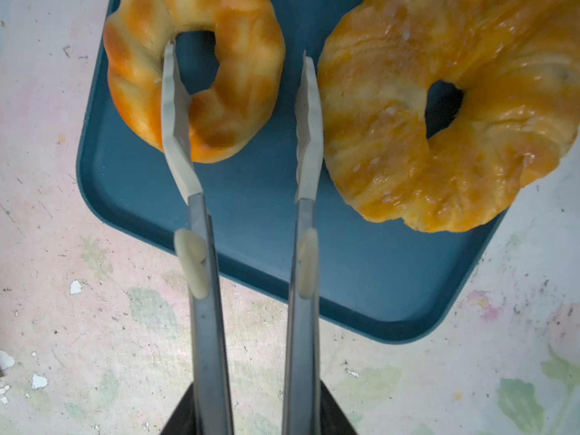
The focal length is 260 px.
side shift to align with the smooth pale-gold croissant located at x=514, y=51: 5.0 inches to the right.
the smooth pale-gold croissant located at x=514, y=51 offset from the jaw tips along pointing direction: 3.5 inches.
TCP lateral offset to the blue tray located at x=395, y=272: 4.1 inches to the right.
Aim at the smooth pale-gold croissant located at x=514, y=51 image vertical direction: Up.
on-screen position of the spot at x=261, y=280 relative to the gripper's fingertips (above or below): Above.
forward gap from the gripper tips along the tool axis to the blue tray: 3.8 inches.
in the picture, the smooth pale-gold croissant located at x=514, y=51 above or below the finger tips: Above.
